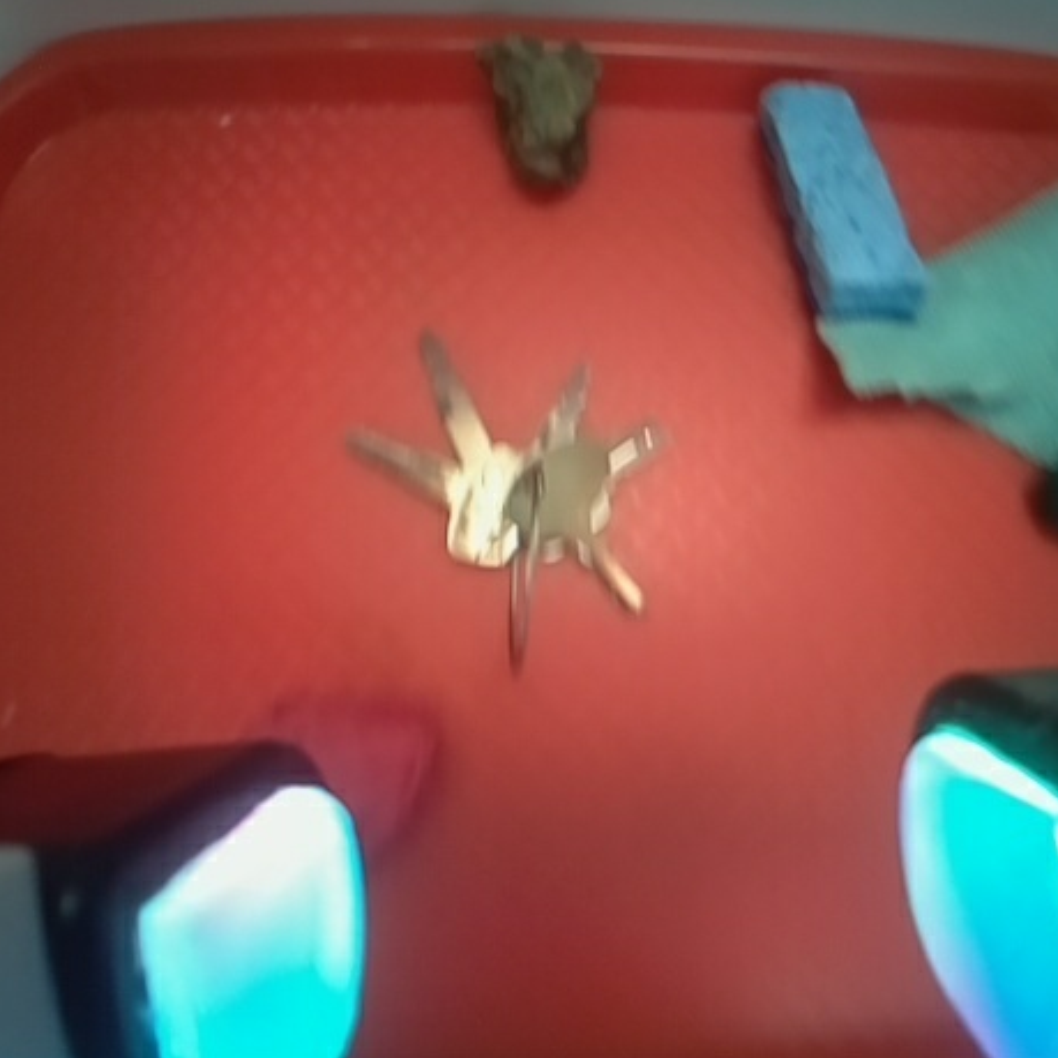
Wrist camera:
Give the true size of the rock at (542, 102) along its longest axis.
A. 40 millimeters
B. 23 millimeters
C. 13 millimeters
A.

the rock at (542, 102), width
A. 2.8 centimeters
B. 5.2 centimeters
A.

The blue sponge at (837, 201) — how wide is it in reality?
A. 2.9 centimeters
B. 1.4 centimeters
A.

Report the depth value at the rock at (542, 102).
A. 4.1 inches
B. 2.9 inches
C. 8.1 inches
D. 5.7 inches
C.

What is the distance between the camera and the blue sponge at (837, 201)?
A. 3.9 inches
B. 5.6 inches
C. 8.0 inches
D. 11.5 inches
C.

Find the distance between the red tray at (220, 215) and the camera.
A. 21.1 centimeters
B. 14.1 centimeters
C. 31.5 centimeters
A.

